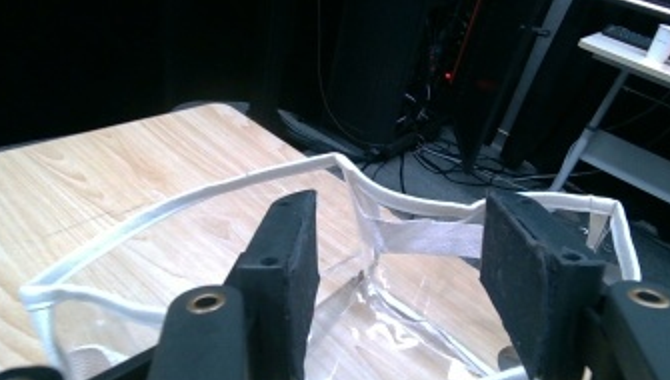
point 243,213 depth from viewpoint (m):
0.49
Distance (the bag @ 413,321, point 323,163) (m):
0.21
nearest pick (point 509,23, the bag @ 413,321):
bag @ 413,321
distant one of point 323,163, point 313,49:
point 313,49
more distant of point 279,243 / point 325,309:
point 325,309
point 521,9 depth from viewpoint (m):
1.50
